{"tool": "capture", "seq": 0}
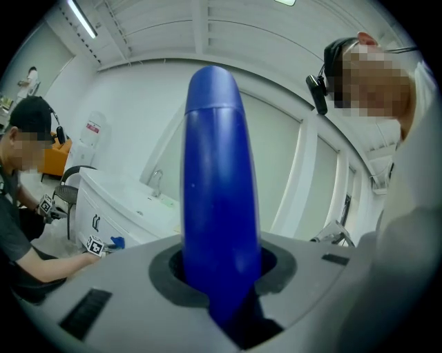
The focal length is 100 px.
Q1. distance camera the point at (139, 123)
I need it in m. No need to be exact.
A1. 1.01 meters

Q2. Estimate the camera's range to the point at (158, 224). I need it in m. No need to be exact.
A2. 0.56 meters

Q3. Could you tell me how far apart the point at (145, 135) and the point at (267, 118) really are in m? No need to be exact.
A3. 1.61 meters

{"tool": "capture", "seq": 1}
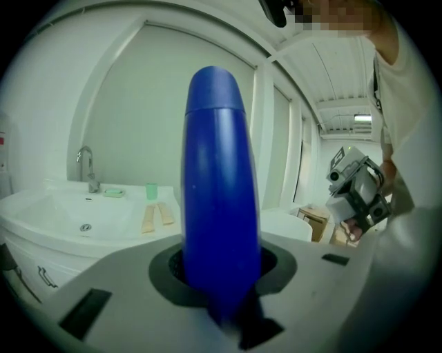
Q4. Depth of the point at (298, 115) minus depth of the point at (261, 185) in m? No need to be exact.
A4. 0.36 meters

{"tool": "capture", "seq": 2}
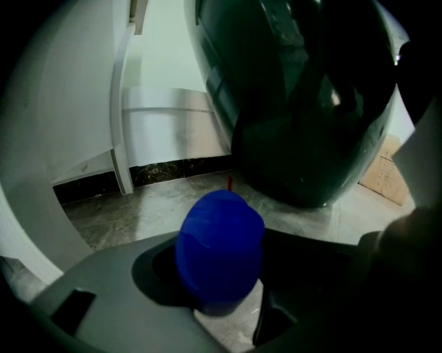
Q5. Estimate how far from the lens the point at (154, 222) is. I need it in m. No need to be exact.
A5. 0.24 meters

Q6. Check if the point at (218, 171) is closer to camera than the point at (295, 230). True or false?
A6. False

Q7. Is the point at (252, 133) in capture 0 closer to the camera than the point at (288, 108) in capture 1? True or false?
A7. True

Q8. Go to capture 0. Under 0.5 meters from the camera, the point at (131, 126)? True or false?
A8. False

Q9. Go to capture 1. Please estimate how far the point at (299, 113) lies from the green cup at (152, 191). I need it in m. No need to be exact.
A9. 2.46 meters

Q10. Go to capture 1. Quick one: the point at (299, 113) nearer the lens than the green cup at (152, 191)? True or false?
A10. False

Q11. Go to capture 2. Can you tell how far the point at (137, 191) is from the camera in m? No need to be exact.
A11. 0.37 meters

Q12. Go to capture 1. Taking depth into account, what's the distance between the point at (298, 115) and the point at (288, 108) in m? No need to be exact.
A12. 0.24 meters

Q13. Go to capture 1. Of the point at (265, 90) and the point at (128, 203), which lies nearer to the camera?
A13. The point at (128, 203)

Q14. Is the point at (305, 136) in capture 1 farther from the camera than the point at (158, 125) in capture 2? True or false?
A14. True

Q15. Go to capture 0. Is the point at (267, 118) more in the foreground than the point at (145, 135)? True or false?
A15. False

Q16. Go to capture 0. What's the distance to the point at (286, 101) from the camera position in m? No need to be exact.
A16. 1.19 meters

